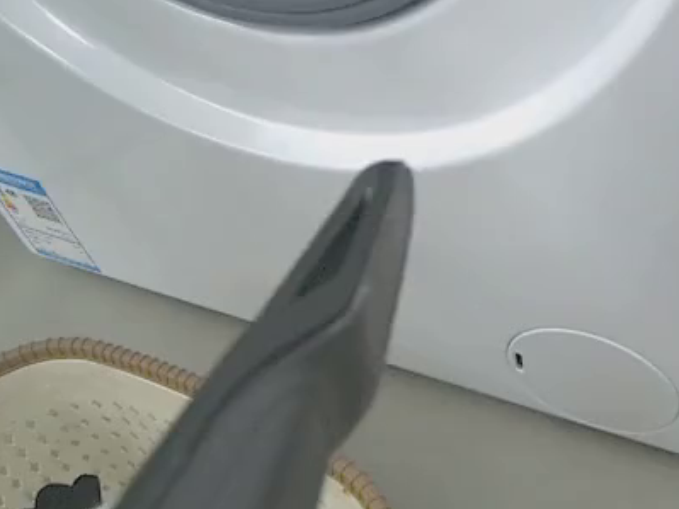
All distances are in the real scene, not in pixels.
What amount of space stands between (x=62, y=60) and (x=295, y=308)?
487 mm

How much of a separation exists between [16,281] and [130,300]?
0.11 meters

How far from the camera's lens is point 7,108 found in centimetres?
61.0

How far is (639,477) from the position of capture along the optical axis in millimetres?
566

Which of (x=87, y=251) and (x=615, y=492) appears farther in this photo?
(x=87, y=251)

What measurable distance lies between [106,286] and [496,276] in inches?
16.36

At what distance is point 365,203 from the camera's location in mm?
104

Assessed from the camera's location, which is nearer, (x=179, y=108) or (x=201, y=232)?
(x=179, y=108)

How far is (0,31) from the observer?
541 millimetres

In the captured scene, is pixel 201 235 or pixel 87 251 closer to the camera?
pixel 201 235

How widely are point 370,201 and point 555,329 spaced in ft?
1.34

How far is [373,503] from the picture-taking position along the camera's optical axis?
438 mm

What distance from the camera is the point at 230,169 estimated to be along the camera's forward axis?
531 millimetres

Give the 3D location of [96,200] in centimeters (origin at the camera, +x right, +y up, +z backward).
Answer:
(-16.7, 4.2, -65.0)

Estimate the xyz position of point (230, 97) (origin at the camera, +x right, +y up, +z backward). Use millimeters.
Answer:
(-62, 92, -506)

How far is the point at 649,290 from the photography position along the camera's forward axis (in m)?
0.42

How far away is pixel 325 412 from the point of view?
3.41 inches

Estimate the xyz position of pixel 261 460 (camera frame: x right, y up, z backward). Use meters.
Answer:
(-0.006, -0.017, -0.076)

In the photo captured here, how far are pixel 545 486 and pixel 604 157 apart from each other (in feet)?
0.98

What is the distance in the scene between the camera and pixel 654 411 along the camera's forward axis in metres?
0.51

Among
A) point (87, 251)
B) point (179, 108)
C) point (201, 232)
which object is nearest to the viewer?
point (179, 108)

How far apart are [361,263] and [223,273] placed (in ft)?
1.82

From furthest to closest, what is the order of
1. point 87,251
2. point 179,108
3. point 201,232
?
point 87,251
point 201,232
point 179,108
